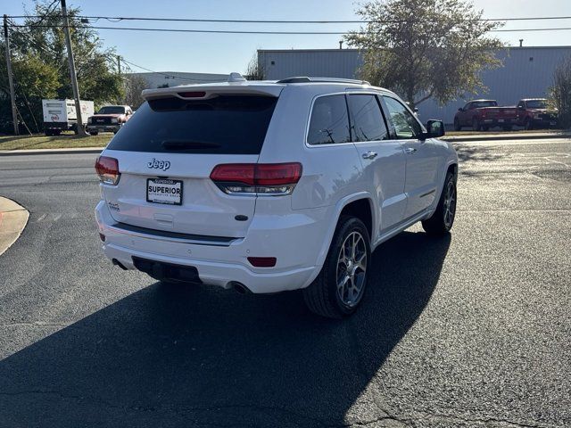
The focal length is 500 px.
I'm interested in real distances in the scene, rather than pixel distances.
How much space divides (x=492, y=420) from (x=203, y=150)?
2459 mm

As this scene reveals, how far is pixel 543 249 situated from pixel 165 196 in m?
4.52

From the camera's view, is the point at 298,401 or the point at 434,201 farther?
the point at 434,201

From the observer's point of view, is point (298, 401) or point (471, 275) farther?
point (471, 275)

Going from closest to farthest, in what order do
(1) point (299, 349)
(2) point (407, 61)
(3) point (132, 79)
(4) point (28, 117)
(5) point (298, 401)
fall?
(5) point (298, 401) → (1) point (299, 349) → (2) point (407, 61) → (4) point (28, 117) → (3) point (132, 79)

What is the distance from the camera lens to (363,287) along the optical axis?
441cm

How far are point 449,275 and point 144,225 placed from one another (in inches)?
121

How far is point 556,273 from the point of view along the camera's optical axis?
201 inches

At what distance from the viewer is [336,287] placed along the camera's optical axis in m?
3.97

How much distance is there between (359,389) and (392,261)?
104 inches

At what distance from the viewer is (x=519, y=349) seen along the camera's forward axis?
3568mm

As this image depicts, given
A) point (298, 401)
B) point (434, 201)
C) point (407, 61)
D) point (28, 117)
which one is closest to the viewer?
point (298, 401)

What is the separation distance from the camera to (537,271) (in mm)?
5152

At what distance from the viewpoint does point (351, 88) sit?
4.51 m

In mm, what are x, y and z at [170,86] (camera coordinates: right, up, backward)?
(-926, 1027, -4074)

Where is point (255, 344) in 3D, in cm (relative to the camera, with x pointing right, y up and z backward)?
(-22, -97, -376)

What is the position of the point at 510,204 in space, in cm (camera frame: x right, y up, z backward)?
(381, 16, -852)

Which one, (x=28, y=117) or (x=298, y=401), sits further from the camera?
(x=28, y=117)

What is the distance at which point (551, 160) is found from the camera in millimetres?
14234

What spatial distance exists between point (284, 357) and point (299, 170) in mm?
1318

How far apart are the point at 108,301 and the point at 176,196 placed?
5.22ft

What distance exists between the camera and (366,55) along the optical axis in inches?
1017

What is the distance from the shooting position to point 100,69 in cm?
4088
